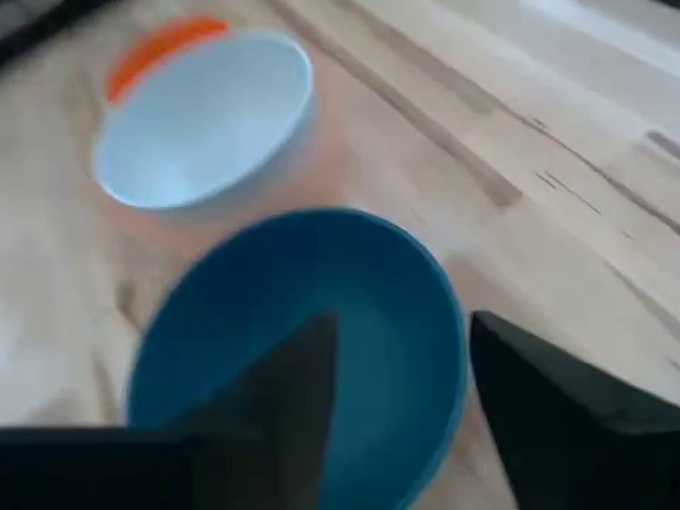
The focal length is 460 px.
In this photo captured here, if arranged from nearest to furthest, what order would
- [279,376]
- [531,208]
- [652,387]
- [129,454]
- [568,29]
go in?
[129,454], [279,376], [652,387], [531,208], [568,29]

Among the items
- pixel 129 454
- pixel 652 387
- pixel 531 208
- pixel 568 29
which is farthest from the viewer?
pixel 568 29

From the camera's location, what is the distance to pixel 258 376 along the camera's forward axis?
0.235ft

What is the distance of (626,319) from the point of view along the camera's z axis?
0.216 meters

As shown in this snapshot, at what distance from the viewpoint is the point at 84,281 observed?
0.345 meters

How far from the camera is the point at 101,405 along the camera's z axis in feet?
0.930

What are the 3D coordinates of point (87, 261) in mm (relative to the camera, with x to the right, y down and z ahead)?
(-191, 5, 356)

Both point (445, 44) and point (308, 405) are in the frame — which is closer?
point (308, 405)

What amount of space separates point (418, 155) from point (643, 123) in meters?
0.138

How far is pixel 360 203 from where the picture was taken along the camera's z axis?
0.997 feet

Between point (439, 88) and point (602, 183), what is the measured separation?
0.456 feet

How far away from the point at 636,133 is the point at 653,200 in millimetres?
50

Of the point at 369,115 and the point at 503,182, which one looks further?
the point at 369,115

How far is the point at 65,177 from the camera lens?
42.3cm

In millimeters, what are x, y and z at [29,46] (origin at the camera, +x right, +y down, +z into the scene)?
(-389, -262, 589)

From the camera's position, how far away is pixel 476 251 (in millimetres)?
260

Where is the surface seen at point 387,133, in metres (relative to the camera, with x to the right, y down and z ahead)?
(0.035, -0.087, 0.330)

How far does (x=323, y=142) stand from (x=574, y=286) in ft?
0.663

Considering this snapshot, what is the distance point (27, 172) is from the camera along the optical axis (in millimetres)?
448

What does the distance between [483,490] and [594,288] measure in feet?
0.373

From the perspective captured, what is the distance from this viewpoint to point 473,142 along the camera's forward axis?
0.989 ft

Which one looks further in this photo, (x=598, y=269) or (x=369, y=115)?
(x=369, y=115)

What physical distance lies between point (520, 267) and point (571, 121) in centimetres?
11.3
